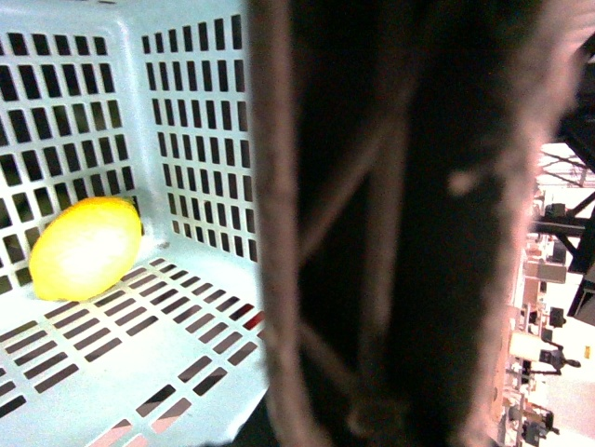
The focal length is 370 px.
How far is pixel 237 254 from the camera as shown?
1.025 ft

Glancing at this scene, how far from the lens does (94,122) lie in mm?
279

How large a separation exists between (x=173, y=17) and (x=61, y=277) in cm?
20.1

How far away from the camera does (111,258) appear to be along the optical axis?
0.917 feet

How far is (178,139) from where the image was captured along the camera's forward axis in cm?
30.9

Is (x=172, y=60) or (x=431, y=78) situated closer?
(x=431, y=78)

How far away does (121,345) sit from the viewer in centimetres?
25.3

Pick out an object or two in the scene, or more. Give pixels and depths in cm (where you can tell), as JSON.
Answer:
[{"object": "slotted floor", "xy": [186, 316], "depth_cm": 27.5}, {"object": "lemon", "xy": [85, 247]}]

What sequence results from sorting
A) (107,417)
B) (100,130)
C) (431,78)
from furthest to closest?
(100,130) → (107,417) → (431,78)

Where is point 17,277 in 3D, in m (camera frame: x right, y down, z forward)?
(-0.202, 0.036, 0.266)

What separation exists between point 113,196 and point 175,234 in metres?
0.06

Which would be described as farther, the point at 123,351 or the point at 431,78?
the point at 123,351

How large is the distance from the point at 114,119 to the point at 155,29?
7.6 centimetres

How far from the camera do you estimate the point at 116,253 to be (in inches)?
11.16

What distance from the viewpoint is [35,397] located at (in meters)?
0.22

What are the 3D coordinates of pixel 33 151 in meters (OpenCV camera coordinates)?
(-0.177, -0.052, 0.247)

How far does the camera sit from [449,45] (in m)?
0.09

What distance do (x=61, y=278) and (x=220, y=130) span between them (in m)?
0.15
